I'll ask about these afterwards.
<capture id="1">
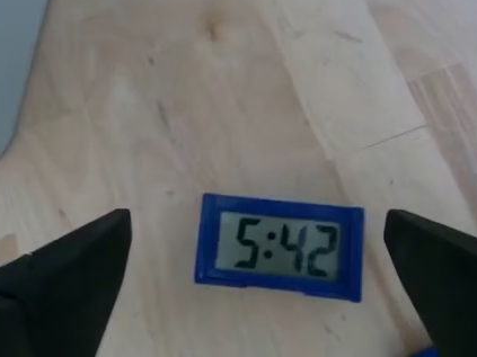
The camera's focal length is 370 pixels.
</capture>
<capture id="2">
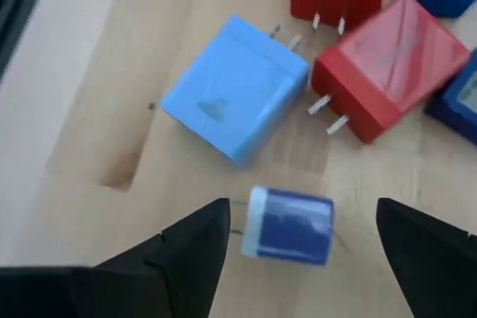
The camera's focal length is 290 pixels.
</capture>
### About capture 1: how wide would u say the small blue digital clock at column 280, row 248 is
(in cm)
Just about 3.3 cm.

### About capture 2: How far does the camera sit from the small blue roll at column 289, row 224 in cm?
I'd estimate 10.9 cm.

